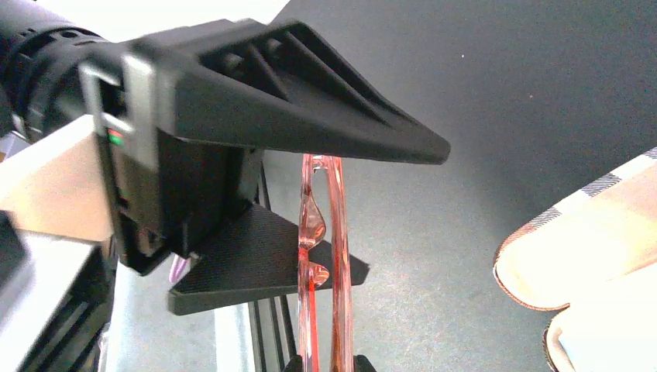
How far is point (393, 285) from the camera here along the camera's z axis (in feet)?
0.996

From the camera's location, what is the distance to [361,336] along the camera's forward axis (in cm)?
31.0

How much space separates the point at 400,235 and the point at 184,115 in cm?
26.4

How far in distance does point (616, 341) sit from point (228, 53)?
0.762ft

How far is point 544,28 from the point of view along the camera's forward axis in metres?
0.283

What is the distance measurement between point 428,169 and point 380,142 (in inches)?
8.82

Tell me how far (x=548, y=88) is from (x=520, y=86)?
0.022 metres

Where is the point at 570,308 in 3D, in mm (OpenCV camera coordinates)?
(150, 76, 206)

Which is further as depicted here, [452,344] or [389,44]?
[389,44]

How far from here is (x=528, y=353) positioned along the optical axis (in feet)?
0.741

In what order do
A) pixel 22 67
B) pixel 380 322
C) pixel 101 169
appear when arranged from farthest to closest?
pixel 380 322
pixel 22 67
pixel 101 169

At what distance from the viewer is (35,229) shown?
86 millimetres

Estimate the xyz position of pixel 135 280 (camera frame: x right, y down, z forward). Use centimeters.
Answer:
(-38.5, 19.1, 67.1)

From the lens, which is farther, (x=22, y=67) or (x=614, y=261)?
(x=614, y=261)

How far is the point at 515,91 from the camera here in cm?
28.2

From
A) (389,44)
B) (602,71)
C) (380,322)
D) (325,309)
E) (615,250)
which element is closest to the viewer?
(615,250)

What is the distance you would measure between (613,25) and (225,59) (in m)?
0.297

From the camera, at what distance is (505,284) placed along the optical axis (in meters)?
0.214

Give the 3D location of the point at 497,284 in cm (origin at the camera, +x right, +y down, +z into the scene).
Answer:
(12.7, 7.4, 25.0)

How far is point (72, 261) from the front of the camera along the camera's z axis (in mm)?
87

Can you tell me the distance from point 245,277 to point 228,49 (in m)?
0.091

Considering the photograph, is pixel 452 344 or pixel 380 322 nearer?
pixel 452 344

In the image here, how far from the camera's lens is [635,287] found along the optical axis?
18.8 cm
